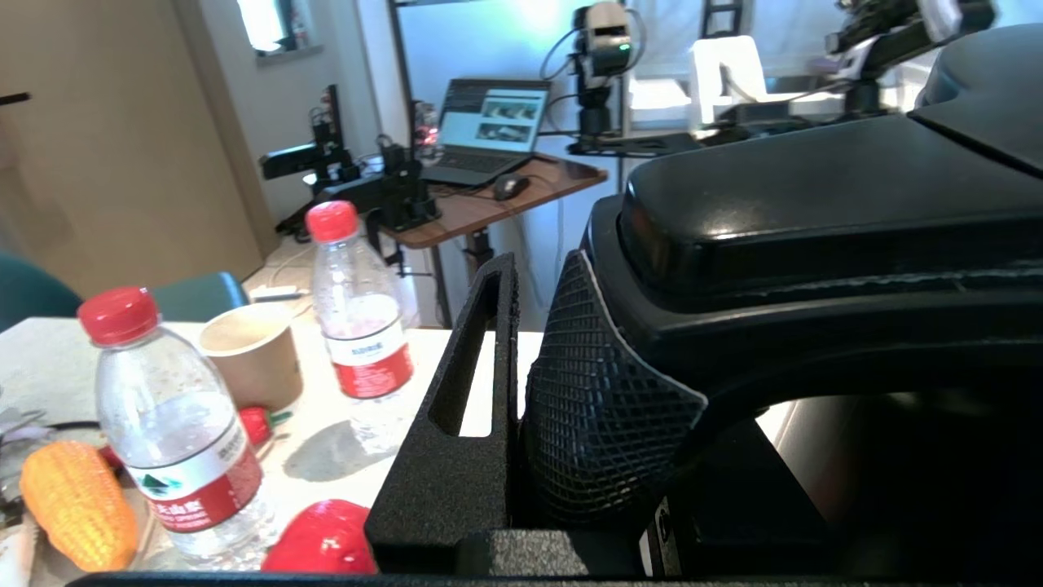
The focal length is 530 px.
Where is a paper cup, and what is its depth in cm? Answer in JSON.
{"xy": [253, 355], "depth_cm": 44.3}
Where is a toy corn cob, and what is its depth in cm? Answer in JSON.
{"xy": [77, 501], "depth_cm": 37.2}
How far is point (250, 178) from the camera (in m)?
2.706
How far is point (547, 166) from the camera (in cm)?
129.3
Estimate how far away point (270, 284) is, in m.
2.656
